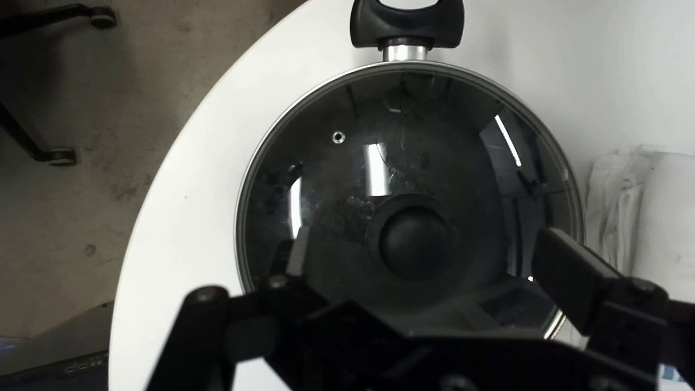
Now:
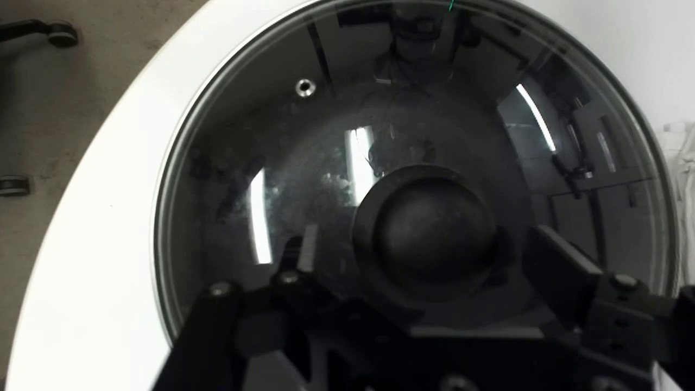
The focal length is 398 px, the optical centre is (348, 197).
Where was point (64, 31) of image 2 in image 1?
[104, 14]
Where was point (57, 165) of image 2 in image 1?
[100, 138]
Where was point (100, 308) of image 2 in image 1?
[177, 272]
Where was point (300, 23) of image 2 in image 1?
[337, 85]
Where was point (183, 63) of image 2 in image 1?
[240, 88]
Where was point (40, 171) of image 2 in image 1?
[85, 143]
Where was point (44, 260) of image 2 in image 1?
[135, 235]
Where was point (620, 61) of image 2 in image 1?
[585, 96]
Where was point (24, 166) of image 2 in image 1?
[71, 139]
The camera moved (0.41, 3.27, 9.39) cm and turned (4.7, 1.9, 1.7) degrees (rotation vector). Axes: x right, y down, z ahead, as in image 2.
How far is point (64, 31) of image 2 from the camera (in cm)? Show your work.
Same point in image 1: (104, 14)
Lens distortion: small
Without the rotation = (104, 14) rotated by (-4.7, -1.9, -1.7) degrees = (89, 56)
Shift in x = 89 - 64 = 25 px
Pixels from centre = 89 - 348 = -259 px
Depth = (focal length * move right - pixels from centre * move ahead) / shift = (398 * 0.41 - (-259) * 9.39) / 25 = (163.18 - (-2432.01)) / 25 = 2595.19 / 25 = 103.8 cm
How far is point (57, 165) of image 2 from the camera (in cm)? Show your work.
Same point in image 1: (100, 138)
Lens distortion: small
Without the rotation = (100, 138) rotated by (-4.7, -1.9, -1.7) degrees = (82, 178)
Shift in x = 82 - 57 = 25 px
Pixels from centre = 82 - 348 = -266 px
Depth = (focal length * move right - pixels from centre * move ahead) / shift = (398 * 0.41 - (-266) * 9.39) / 25 = (163.18 - (-2497.74)) / 25 = 2660.92 / 25 = 106.4 cm
